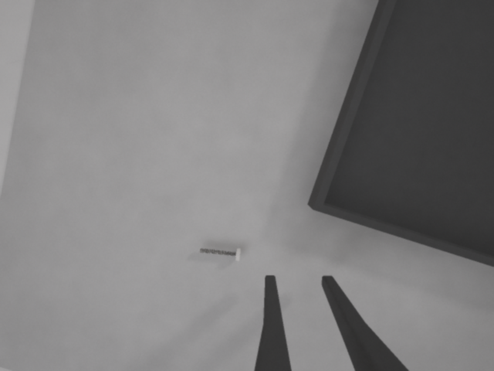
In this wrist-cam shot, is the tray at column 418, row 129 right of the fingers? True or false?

true

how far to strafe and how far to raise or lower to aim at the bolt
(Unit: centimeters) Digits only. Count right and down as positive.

(-4.5, -1.2)

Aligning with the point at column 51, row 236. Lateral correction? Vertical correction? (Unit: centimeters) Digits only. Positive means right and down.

(-15.5, -1.7)

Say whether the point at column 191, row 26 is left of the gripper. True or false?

true

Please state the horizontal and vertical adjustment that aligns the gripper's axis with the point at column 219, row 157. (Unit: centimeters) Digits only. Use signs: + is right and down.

(-4.6, -6.8)

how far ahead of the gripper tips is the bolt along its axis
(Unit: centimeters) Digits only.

1.0

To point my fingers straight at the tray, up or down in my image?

up

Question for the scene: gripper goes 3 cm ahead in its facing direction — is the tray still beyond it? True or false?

false

